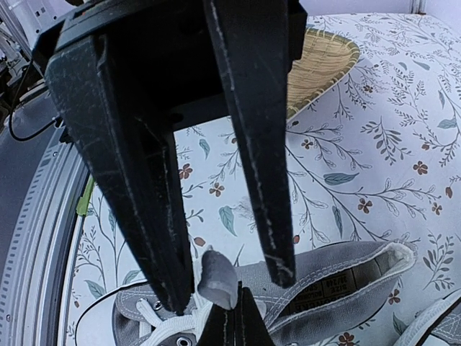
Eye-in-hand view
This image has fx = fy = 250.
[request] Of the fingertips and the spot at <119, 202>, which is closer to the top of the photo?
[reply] The spot at <119, 202> is closer to the top edge than the fingertips.
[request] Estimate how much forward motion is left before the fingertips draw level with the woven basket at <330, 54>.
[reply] Looks like 28.0 cm.
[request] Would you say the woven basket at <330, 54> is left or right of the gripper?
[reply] The woven basket at <330, 54>? right.
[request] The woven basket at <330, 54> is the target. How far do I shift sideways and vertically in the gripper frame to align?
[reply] Shift 13.9 cm to the right and 10.8 cm up.
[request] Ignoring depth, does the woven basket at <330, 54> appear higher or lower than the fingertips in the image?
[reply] In the image, the woven basket at <330, 54> appears higher than the fingertips.
